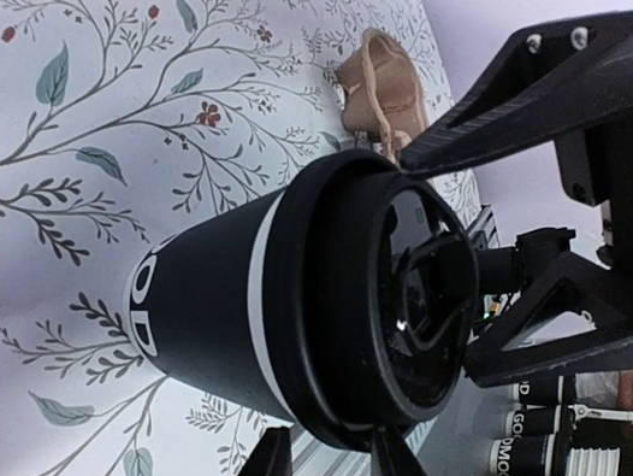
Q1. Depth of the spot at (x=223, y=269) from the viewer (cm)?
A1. 10.3 centimeters

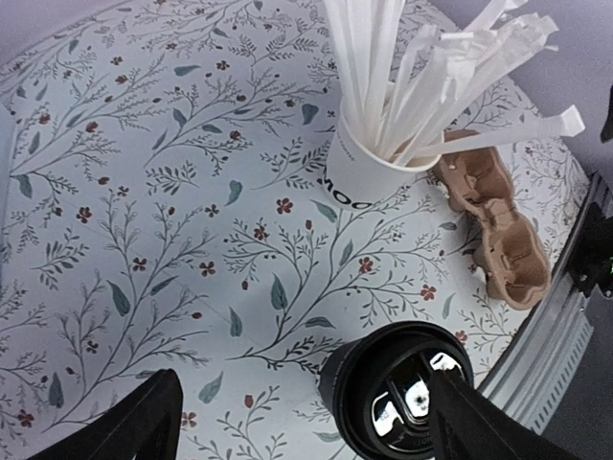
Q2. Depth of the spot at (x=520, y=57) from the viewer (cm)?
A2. 16.6 centimeters

